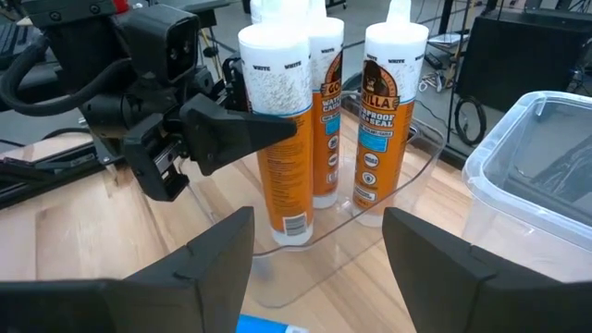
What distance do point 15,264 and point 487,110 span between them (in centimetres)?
247.1

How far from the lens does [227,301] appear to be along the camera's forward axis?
0.074m

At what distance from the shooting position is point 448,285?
7.0cm

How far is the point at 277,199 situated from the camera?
0.916 feet

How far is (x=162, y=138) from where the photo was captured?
21.1cm

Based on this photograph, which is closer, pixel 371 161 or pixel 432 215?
pixel 371 161

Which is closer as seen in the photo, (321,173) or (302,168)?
(302,168)

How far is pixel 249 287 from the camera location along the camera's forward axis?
31.6cm

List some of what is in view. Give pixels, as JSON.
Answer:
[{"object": "clear tray", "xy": [370, 230]}]

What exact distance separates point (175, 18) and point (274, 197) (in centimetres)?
16.7

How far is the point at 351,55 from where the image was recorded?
3074mm

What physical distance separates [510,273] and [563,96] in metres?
0.315

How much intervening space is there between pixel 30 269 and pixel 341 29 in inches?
17.33

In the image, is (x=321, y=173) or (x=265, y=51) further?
(x=321, y=173)

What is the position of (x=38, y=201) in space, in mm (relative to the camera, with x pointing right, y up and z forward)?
(-383, -49, 446)

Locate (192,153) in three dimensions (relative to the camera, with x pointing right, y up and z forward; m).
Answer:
(-0.075, 0.011, 0.223)

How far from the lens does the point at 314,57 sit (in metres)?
0.267

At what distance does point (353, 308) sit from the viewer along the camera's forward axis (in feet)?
0.957
